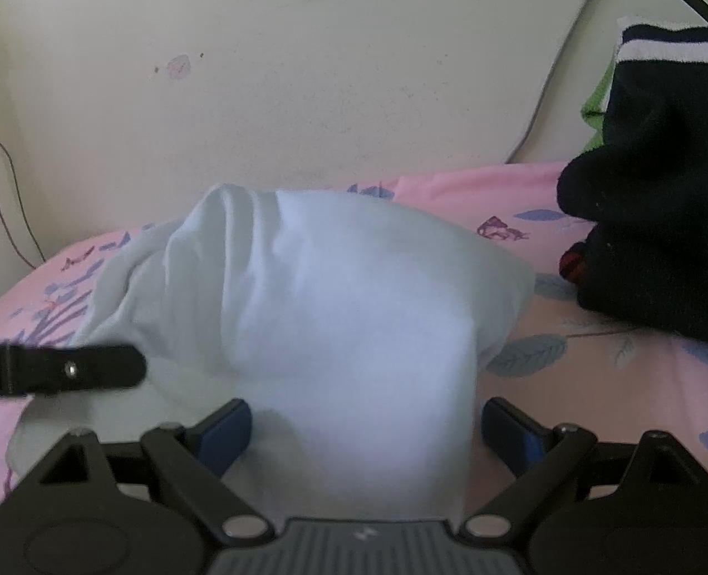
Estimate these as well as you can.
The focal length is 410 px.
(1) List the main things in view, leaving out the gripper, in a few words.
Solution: White cloth, pink patterned bedding, dark folded fabric, wall, thin cables
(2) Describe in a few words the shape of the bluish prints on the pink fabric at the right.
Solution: Leaf-shaped
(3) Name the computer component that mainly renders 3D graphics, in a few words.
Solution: The graphics processing unit (GPU)
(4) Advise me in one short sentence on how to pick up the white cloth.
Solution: Pinch a raised fold near the top and lift it slowly.
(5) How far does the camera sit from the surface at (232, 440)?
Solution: About 11.2 cm.
